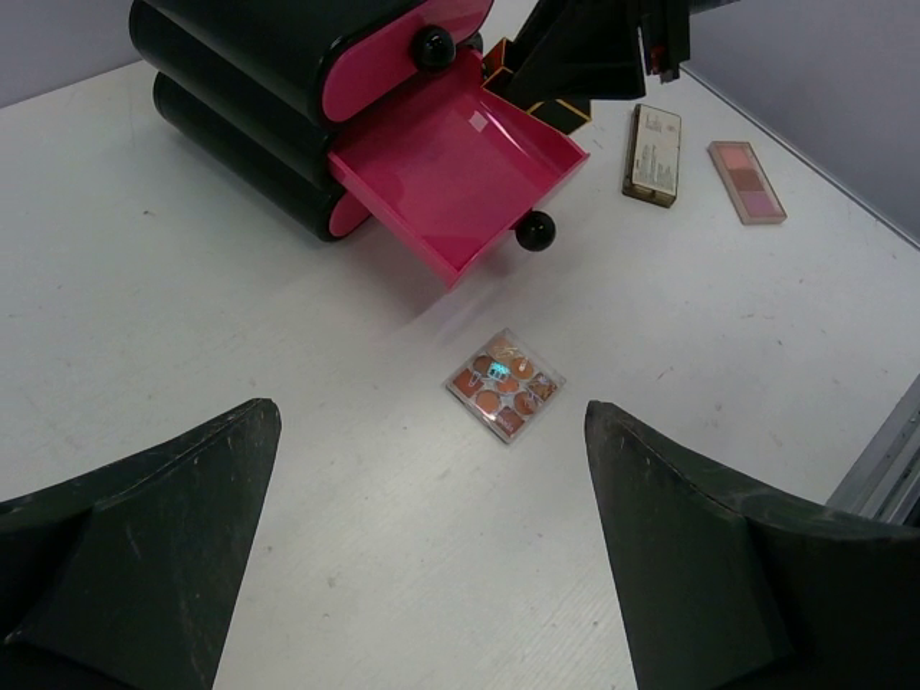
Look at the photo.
true width of the square palette seen at column 503, row 384 = 6.7cm
the round black knob seen at column 535, row 233 width across = 3.0cm
